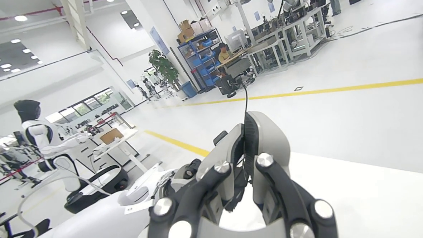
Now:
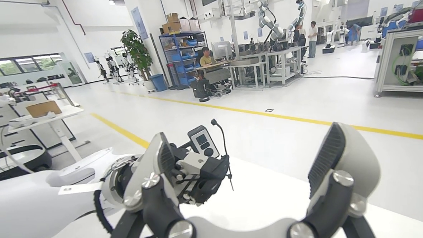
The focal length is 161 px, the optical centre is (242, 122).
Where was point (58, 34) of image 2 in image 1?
[104, 71]
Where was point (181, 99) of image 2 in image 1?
[210, 99]
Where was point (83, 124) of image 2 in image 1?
[141, 141]
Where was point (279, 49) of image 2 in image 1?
[295, 19]
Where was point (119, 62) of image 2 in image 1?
[153, 81]
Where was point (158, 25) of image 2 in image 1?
[174, 37]
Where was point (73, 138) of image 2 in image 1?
[137, 154]
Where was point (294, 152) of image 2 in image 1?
[335, 127]
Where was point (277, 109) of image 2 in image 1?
[307, 85]
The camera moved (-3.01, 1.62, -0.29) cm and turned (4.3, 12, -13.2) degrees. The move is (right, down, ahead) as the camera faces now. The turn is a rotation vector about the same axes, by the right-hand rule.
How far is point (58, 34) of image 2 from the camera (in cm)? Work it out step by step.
Match in image 1: (104, 71)
Lens distortion: small
With the camera's turn undone = (104, 71) rotated by (-4.3, -12, 13.2) degrees = (57, 34)
Parallax in x = 57 − 58 = -1 px, too small to triangulate
Depth by eye ≈ 533.8 cm
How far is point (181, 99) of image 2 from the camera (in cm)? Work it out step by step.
Match in image 1: (210, 99)
Lens distortion: small
With the camera's turn undone = (210, 99) rotated by (-4.3, -12, 13.2) degrees = (179, 99)
Parallax in x = 179 − 181 = -2 px, too small to triangulate
Depth by eye ≈ 417.5 cm
